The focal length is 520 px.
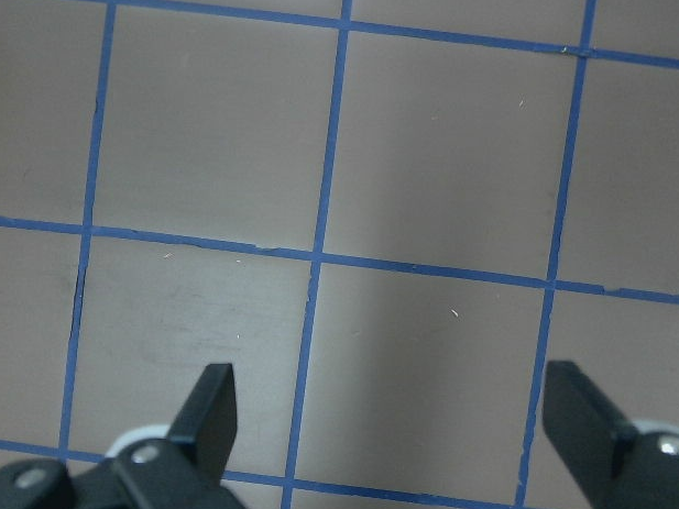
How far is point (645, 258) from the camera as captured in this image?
0.516 meters

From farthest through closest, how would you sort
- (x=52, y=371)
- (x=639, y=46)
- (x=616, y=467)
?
(x=52, y=371) > (x=639, y=46) > (x=616, y=467)

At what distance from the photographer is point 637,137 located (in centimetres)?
51.1

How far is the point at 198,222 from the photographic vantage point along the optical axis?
1.750 feet

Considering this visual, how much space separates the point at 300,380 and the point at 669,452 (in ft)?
1.516

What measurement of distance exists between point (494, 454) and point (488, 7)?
457mm

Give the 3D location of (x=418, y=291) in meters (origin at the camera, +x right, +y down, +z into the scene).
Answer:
(0.081, 0.038, 0.527)

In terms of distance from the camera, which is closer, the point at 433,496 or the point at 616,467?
the point at 616,467

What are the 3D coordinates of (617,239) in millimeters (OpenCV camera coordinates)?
(283, -16, 516)

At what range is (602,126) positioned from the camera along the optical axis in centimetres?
51.2

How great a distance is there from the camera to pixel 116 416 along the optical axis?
1.788 feet

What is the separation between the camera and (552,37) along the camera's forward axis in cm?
51.0

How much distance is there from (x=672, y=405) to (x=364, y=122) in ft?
1.409

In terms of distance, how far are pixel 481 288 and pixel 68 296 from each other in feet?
1.403

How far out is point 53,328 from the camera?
1.785 ft

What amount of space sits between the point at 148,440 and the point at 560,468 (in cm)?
53.3

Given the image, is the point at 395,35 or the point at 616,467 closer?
the point at 616,467

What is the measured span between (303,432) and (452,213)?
27.4 cm

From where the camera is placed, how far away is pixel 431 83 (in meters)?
0.518

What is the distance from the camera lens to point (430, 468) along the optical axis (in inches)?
21.00

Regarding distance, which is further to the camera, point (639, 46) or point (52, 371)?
point (52, 371)

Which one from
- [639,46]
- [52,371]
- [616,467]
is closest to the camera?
[616,467]

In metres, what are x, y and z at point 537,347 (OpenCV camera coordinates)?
(0.203, 0.096, 0.524)
